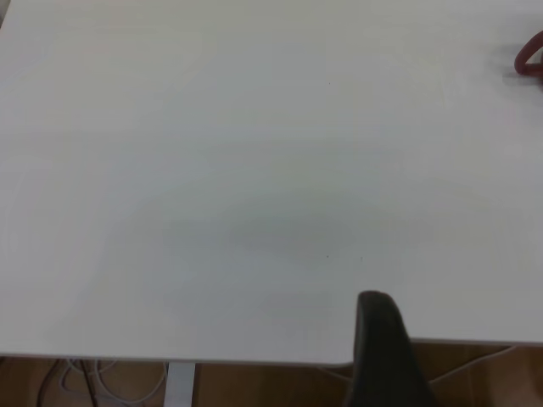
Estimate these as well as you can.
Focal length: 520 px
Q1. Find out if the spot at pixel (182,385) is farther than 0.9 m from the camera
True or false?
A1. true

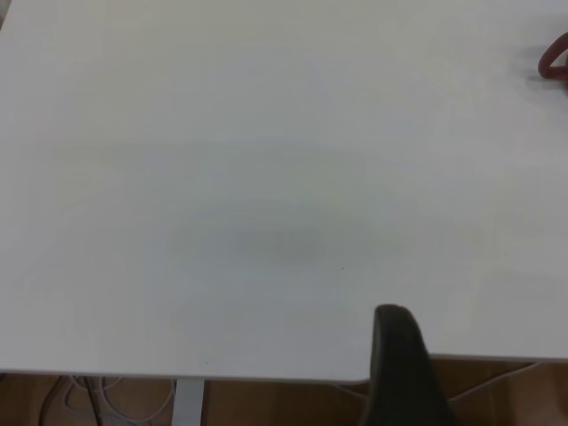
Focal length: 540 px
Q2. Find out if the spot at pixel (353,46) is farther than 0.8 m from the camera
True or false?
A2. false

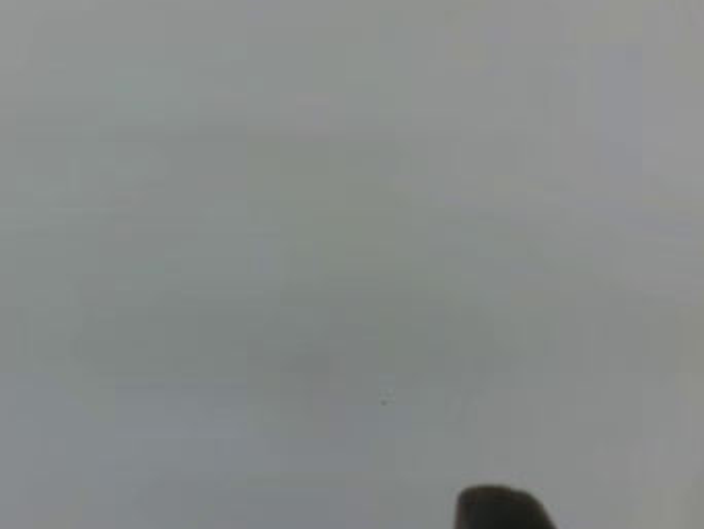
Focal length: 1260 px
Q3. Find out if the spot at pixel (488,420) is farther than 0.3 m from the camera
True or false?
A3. true

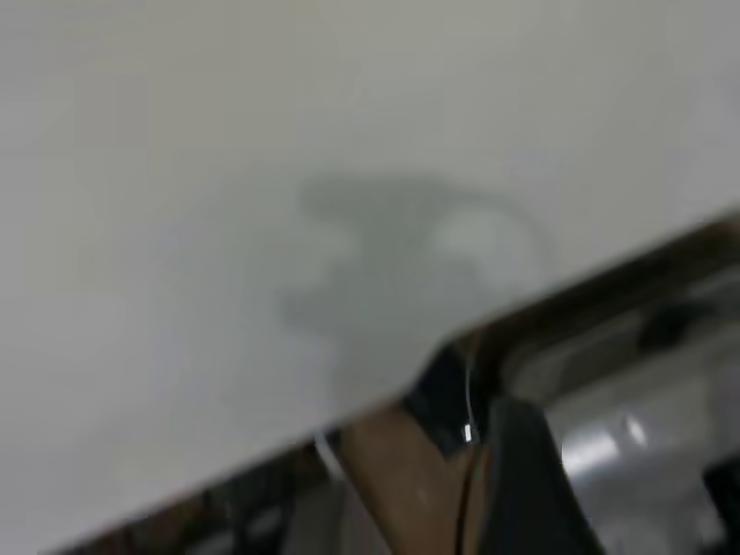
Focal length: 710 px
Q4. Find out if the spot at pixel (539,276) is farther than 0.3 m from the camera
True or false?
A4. true

